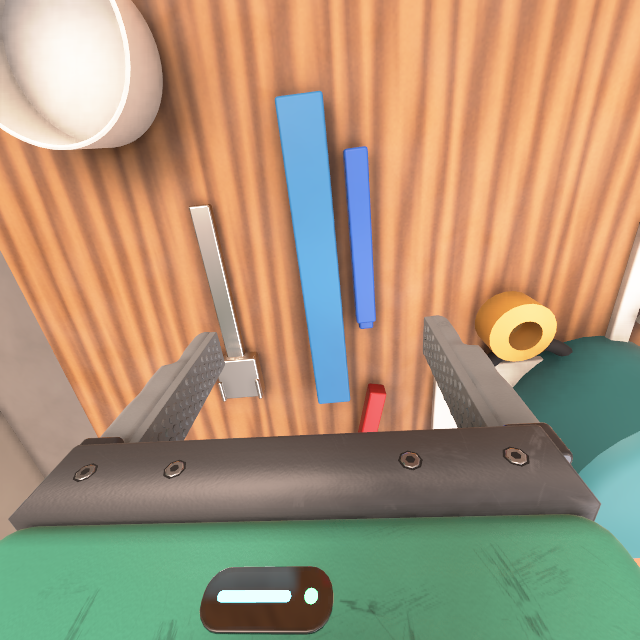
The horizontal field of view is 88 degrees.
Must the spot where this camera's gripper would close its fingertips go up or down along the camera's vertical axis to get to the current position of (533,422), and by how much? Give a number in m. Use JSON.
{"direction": "down", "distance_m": 0.017}

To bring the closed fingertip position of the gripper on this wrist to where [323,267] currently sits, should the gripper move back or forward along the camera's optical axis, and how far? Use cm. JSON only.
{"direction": "forward", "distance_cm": 8.3}

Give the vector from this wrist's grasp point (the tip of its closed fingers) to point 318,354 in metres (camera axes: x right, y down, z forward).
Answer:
(-0.001, 0.019, 0.115)

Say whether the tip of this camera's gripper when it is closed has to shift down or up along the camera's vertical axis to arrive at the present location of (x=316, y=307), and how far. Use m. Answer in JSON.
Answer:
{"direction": "up", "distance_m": 0.021}

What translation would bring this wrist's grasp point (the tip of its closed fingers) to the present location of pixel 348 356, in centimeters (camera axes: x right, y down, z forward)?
(2.7, 2.3, 14.0)

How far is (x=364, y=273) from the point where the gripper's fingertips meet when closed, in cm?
10.6

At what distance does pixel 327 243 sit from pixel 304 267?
0.03 metres

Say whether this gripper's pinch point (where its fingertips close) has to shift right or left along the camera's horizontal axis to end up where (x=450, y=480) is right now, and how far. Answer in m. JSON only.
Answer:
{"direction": "right", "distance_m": 0.025}

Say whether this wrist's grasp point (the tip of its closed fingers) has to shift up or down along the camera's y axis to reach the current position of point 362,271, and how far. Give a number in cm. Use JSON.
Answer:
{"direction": "up", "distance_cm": 4.8}

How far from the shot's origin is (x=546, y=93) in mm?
217

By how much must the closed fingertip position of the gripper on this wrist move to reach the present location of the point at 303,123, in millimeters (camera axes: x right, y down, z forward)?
(-10, -135, 43)

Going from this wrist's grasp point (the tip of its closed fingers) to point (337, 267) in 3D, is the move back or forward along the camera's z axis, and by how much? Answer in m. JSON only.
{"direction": "forward", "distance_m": 0.083}

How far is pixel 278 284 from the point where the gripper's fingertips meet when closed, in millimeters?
122

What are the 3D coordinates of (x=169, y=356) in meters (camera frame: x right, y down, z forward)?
(-0.139, 0.034, 0.305)

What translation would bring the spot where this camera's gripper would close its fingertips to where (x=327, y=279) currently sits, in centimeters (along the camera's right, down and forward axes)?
(0.6, -4.2, 8.7)

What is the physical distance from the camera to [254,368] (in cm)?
29.3

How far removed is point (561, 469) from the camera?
0.204ft

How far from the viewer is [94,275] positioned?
0.889 ft

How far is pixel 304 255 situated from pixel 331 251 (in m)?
0.02

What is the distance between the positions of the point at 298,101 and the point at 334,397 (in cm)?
22.9
